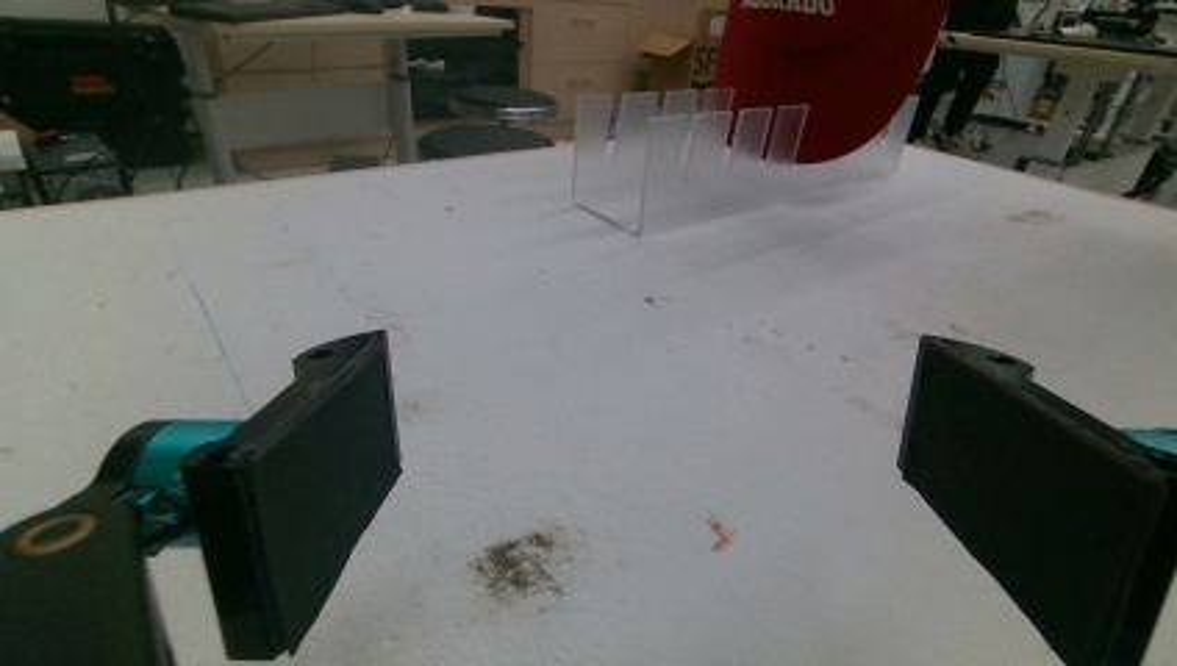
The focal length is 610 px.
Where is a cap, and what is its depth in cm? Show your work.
Pixel: (828, 54)
Endpoints: (717, 81), (914, 81)
Span in pixels = 914 - 717 = 197 px
Actual span ≈ 12.9 cm
Depth = focal length · actual span / span in pixels = 610 · 12.9 / 197 = 39.9 cm
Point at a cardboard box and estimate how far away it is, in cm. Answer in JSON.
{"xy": [684, 56], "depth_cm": 294.3}
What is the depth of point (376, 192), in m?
0.387
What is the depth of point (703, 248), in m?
0.348
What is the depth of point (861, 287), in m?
0.317
